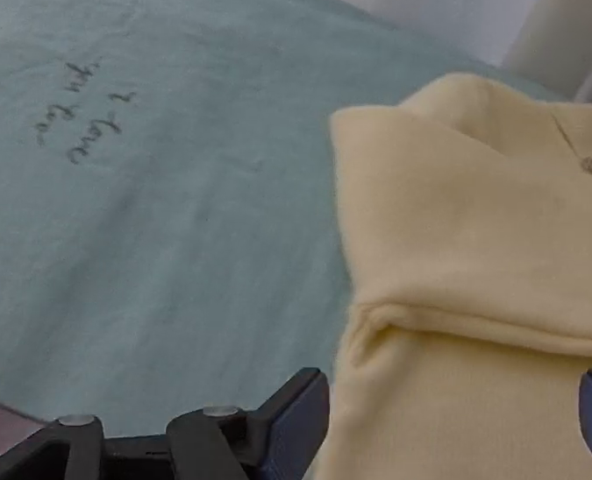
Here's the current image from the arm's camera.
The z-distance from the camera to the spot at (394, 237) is 26.7 cm.
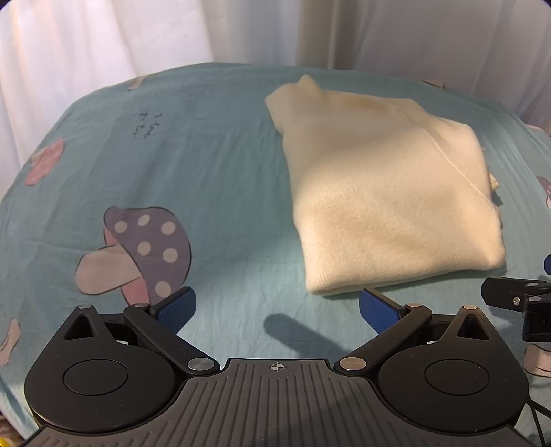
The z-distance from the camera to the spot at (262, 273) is 20.7 cm.
